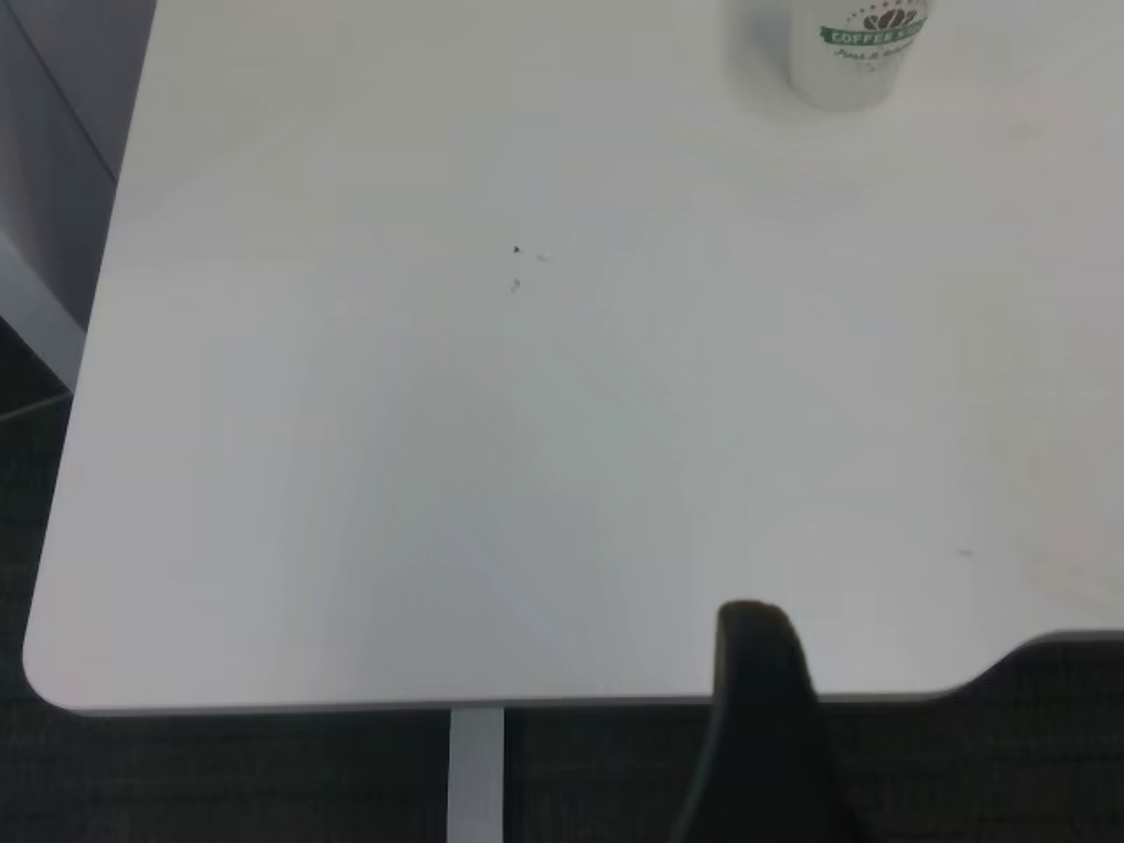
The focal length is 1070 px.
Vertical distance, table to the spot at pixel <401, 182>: 0 inches
